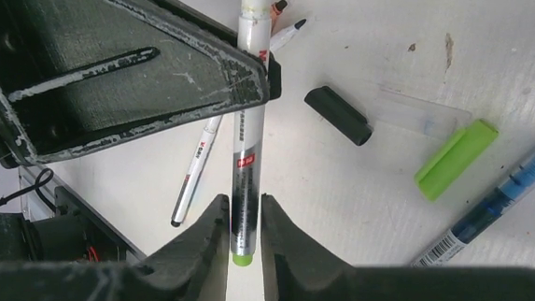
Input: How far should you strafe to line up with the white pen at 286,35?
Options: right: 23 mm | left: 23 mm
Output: right: 23 mm
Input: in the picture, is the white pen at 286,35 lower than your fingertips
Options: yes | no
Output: no
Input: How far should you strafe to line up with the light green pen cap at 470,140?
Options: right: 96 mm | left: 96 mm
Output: right: 96 mm
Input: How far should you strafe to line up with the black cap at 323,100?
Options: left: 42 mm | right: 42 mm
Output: right: 42 mm
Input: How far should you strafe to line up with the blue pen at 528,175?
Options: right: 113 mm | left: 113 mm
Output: right: 113 mm
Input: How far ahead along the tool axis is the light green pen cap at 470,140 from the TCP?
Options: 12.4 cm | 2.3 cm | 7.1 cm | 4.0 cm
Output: 2.3 cm
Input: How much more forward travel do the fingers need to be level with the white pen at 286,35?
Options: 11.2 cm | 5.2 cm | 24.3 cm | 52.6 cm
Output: 11.2 cm
